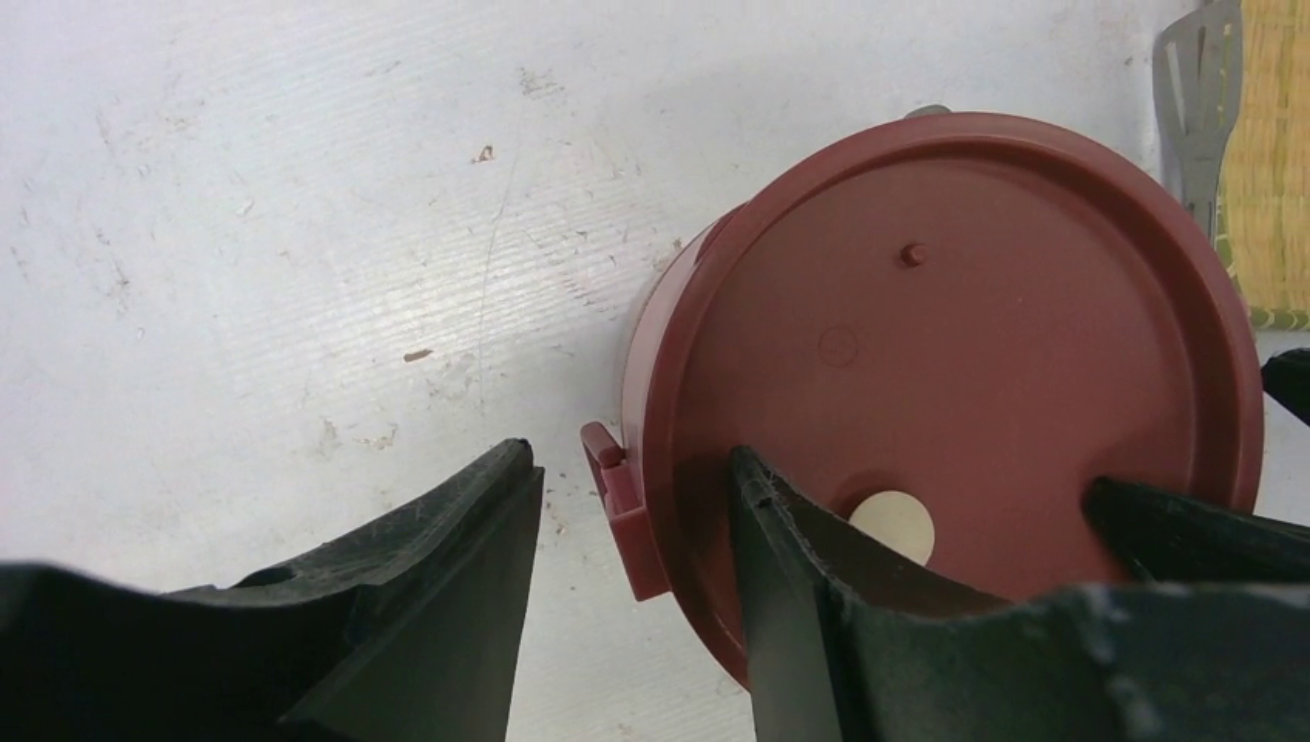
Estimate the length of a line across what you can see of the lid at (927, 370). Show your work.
Physical span ≈ 13.9 cm
Edges: (643, 446), (1233, 290)
Span in pixels = √((1233 - 643)² + (446 - 290)²) = 610 px
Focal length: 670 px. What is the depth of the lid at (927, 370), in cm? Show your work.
Depth = focal length · physical span / span in pixels = 670 · 13.9 / 610 = 15.3 cm
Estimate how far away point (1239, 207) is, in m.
0.322
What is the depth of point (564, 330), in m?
0.302
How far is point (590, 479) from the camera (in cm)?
30.9
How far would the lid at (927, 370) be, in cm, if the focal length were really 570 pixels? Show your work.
Depth = focal length · physical span / span in pixels = 570 · 13.9 / 610 = 13.0 cm
